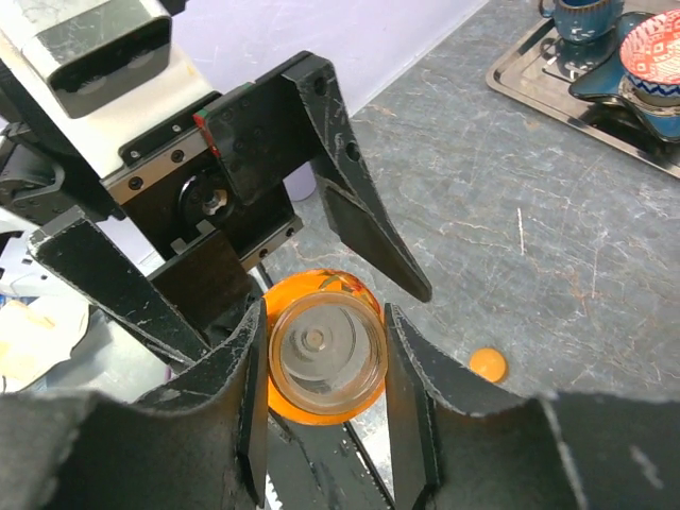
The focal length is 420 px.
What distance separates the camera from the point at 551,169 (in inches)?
21.07

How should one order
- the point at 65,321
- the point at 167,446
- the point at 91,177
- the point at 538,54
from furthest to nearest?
the point at 65,321, the point at 538,54, the point at 91,177, the point at 167,446

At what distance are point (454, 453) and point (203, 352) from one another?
0.517ft

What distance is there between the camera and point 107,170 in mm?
168

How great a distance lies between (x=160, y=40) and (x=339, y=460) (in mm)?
461

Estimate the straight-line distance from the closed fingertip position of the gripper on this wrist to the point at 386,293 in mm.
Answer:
416

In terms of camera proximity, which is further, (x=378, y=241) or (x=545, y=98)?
(x=545, y=98)

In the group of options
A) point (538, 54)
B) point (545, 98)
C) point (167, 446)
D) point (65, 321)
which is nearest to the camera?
point (167, 446)

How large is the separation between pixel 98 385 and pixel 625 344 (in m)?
0.78

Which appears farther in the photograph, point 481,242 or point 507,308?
point 481,242

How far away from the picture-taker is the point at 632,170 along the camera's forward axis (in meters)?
0.49

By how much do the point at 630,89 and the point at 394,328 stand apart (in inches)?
22.41

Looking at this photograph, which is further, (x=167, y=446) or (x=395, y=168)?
(x=395, y=168)

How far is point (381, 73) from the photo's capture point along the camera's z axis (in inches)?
31.50

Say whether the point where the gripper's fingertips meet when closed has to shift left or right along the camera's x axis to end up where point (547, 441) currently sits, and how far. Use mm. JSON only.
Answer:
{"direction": "right", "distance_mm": 18}

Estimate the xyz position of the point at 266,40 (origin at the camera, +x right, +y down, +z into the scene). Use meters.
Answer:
(-0.115, -0.343, 0.659)

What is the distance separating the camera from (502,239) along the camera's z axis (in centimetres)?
52.2

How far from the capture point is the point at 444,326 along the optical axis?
0.50m

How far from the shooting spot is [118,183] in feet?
0.54

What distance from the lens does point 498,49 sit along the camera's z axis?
667mm

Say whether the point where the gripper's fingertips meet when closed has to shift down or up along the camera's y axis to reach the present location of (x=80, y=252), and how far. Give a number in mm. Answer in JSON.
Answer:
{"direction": "up", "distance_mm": 22}

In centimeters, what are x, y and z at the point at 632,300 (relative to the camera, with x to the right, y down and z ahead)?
(30.9, 4.6, 43.1)

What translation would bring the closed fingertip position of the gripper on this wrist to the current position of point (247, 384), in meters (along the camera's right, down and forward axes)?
(-0.017, 0.007, -0.061)

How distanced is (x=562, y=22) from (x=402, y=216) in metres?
0.36

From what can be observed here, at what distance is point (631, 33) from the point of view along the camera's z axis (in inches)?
19.47

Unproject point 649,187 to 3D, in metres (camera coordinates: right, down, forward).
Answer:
(0.359, -0.079, 0.474)

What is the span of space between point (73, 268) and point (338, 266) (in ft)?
1.56
